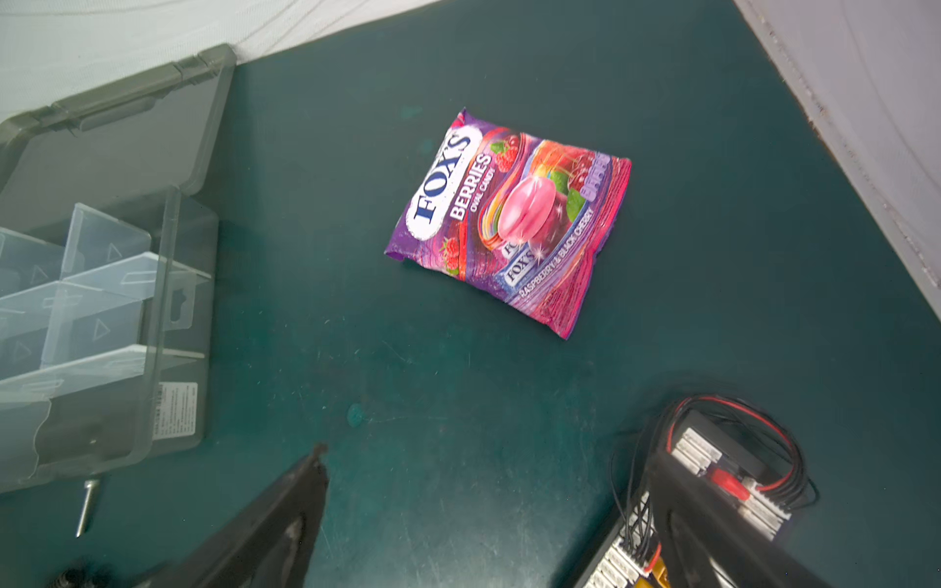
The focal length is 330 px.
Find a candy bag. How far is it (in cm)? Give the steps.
Location: (507, 217)
Edges: (429, 171), (599, 250)
Size in pixels = sqrt((599 - 429)^2 + (250 - 171)^2) = 187 px
Real size: about 14.0 cm
Distance from the camera = focal length * real size / size in pixels = 330 * 14.0 / 187 = 24.7 cm
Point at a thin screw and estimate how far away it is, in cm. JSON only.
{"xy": [93, 486], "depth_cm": 25.1}
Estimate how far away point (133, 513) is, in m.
0.241
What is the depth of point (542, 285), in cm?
22.5
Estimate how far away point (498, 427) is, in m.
0.224
